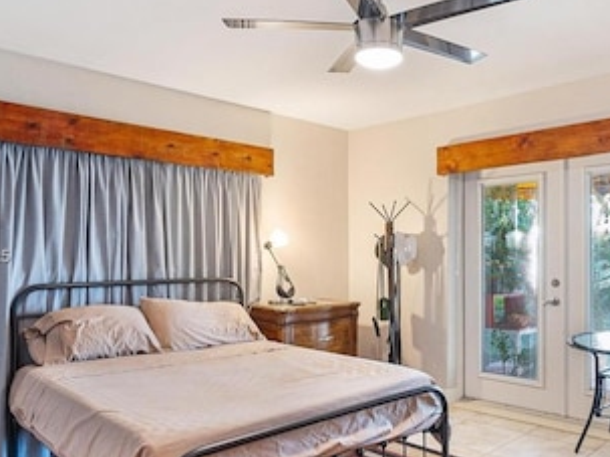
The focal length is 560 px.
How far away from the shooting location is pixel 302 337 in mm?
4573

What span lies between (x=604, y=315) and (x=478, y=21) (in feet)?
7.68

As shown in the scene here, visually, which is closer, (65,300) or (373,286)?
(65,300)

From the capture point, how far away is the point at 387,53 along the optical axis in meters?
2.48

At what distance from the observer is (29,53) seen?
3944 mm

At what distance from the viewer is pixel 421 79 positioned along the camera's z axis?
13.4ft

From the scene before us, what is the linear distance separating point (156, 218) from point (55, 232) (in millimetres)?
681

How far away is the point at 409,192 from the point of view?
5.13 metres

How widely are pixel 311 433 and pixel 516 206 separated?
2898mm

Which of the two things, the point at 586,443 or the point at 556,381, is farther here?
the point at 556,381

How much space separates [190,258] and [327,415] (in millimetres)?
2425

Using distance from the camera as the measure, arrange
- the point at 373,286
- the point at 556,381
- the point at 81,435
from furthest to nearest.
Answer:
the point at 373,286, the point at 556,381, the point at 81,435

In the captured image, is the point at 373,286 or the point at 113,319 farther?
the point at 373,286

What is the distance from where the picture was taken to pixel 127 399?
8.82ft

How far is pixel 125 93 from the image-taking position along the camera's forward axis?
436 centimetres

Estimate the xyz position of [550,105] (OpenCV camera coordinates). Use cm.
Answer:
(188, -93, 408)

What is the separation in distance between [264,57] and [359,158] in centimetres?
209

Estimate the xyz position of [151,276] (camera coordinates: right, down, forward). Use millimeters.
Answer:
(-1084, 369, 4362)

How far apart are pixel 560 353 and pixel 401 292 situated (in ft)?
5.12

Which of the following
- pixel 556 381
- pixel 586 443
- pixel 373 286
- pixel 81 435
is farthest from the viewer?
pixel 373 286

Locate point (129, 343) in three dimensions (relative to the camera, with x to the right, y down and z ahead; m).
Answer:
(-1.07, 0.73, 3.74)

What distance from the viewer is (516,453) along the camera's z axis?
11.2 ft

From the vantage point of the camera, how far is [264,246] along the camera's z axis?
5056mm
